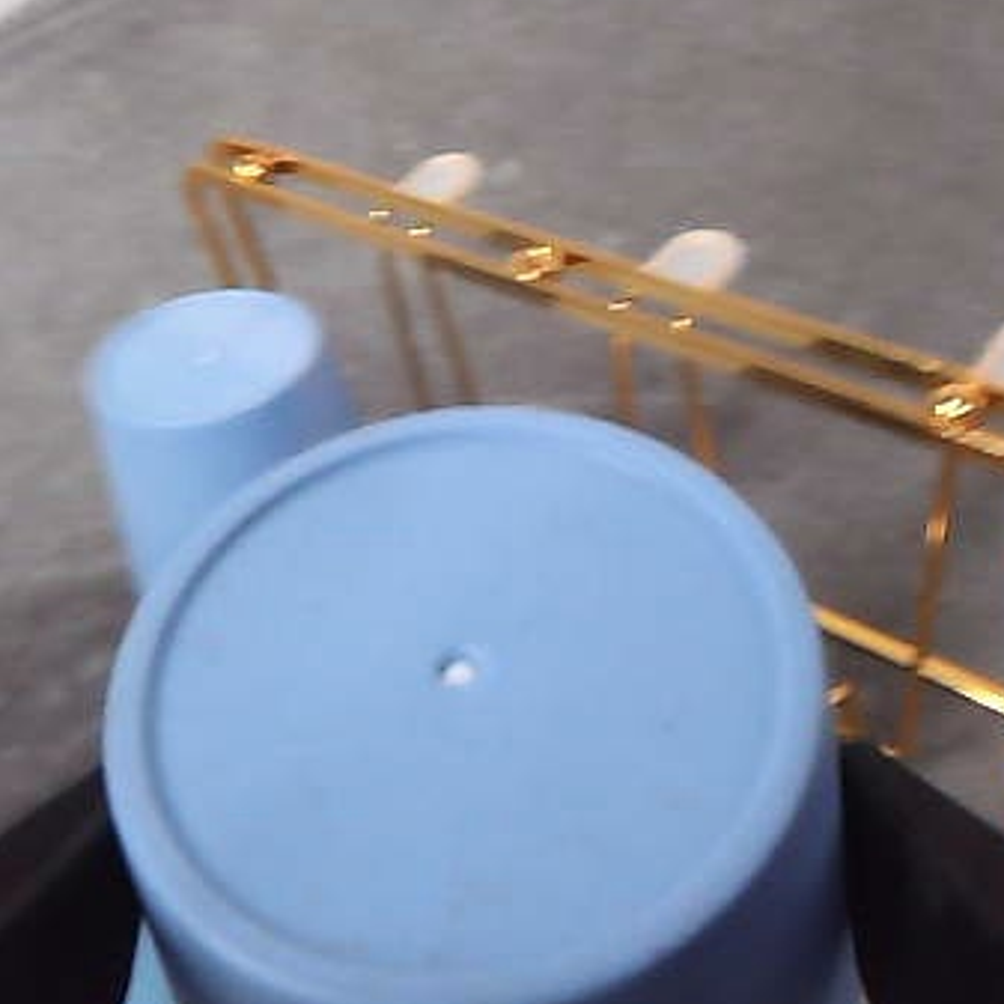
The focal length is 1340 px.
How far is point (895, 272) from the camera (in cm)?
49.5
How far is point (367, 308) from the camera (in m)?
0.557
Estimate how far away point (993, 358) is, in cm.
26.0
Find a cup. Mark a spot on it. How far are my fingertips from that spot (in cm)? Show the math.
Where the fingertips would meet: pixel (499, 795), depth ≈ 12.3 cm
Cup: pixel (469, 758), depth ≈ 9.7 cm
Ahead = object depth - fingertip depth = 9.7 - 12.3 = -2.6 cm
Right of the fingertips ≈ -0.2 cm
Down from the fingertips ≈ -0.9 cm
Straight-line distance = √(ahead² + right² + down²) = √((-2.6)² + (-0.2)² + (-0.9)²) = 2.8 cm
